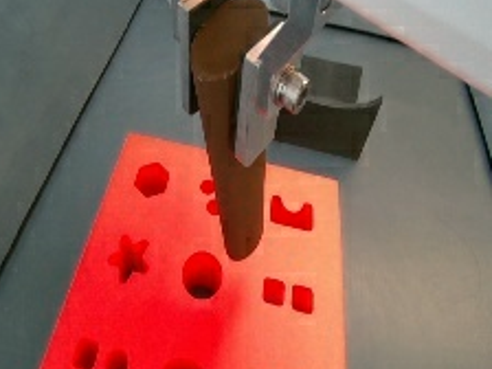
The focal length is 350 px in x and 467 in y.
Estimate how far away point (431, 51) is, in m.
0.064
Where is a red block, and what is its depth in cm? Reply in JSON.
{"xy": [165, 350], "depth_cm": 26.7}
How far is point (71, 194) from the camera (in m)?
0.398
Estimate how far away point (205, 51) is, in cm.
12.6
